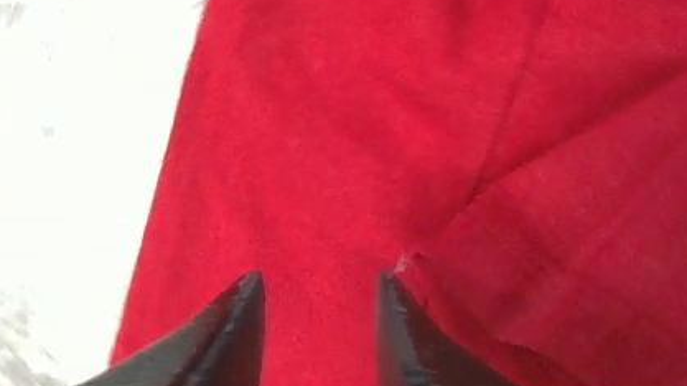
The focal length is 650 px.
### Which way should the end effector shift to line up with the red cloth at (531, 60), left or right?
right

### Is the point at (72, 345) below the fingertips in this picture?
yes

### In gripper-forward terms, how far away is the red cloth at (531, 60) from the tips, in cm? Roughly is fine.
6

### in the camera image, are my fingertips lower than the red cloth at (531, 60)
yes

